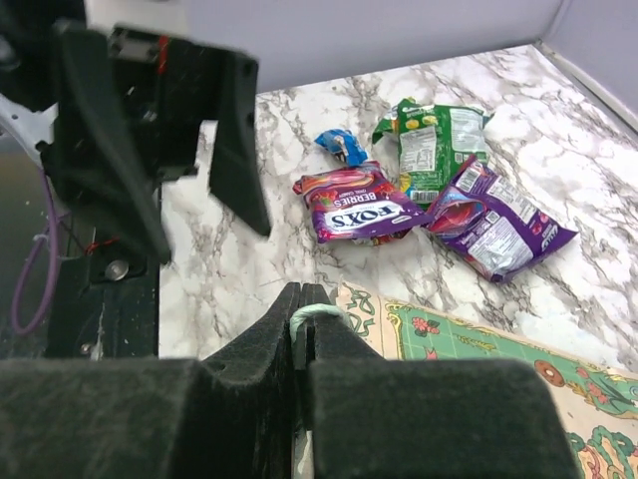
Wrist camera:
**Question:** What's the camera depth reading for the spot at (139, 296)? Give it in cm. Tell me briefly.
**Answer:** Roughly 47.4 centimeters.

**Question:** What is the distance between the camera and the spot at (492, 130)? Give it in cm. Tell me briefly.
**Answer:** Depth: 60.9 centimeters.

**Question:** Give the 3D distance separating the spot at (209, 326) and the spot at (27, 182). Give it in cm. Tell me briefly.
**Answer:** roughly 41.0 centimeters

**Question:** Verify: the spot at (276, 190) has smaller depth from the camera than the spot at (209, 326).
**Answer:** Nope.

